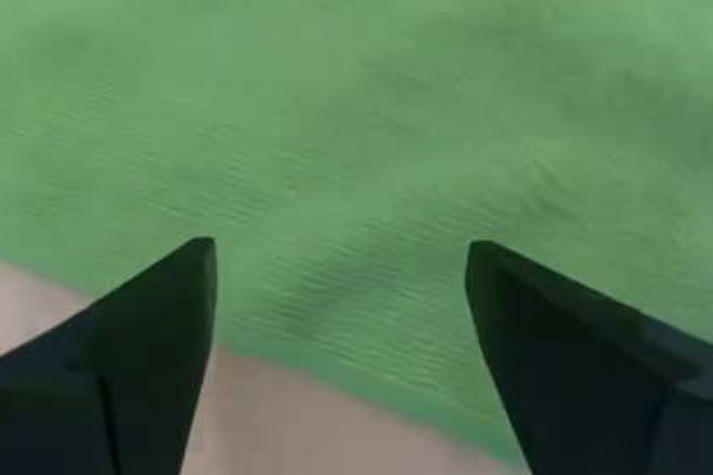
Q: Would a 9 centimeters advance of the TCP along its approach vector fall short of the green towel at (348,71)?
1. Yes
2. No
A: 2
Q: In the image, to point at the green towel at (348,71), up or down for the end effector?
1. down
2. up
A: 2
